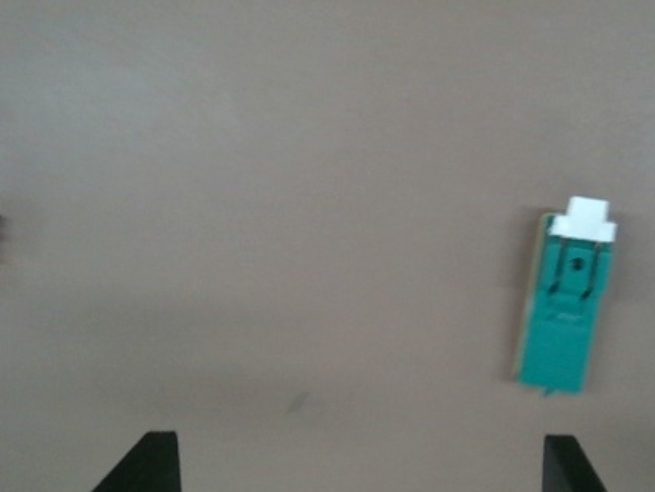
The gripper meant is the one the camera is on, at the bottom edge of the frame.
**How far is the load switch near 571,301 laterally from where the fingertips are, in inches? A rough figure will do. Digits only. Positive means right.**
5

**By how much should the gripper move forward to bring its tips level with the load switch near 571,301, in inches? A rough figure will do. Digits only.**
10

